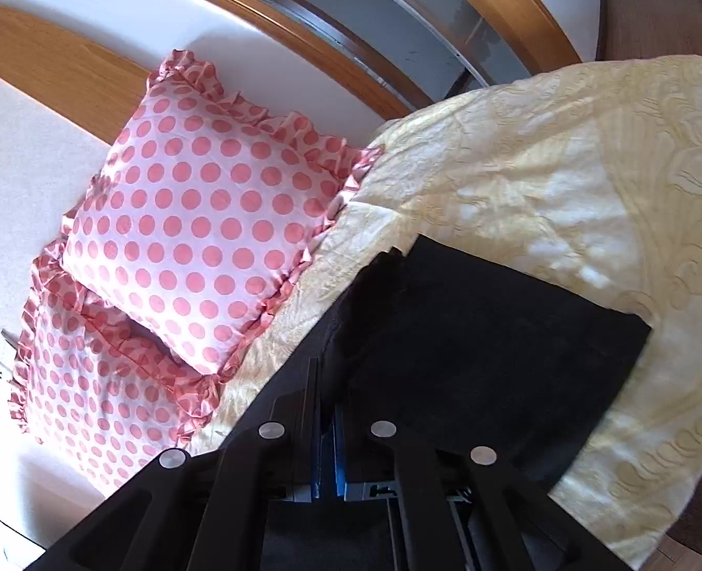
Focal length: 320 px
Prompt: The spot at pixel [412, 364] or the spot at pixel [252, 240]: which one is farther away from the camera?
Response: spot at pixel [252, 240]

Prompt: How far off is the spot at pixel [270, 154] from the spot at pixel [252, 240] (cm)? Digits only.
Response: 12.1

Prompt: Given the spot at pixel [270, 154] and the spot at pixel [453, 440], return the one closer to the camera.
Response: spot at pixel [453, 440]

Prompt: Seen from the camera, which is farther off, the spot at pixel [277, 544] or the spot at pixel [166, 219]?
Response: spot at pixel [166, 219]

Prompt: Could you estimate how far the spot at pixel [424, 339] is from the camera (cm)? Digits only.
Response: 17.5

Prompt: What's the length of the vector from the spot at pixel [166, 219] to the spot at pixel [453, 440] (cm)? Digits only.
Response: 41.5

